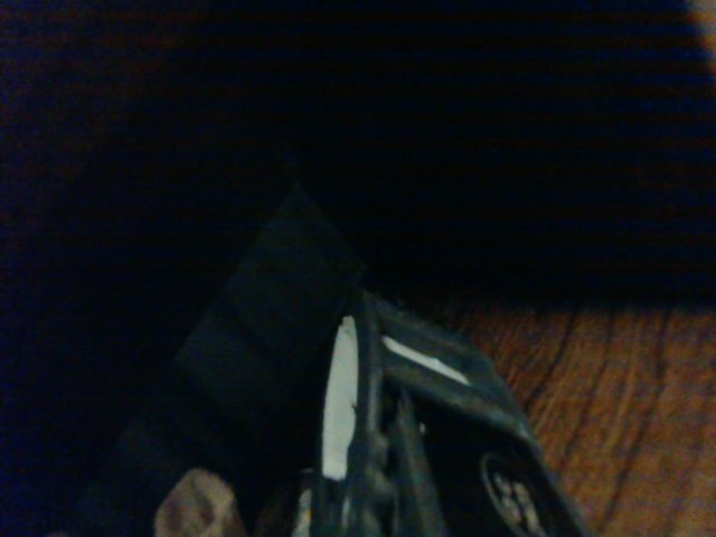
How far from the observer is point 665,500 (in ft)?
0.203

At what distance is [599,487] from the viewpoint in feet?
0.240

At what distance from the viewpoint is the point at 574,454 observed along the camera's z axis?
0.081 m
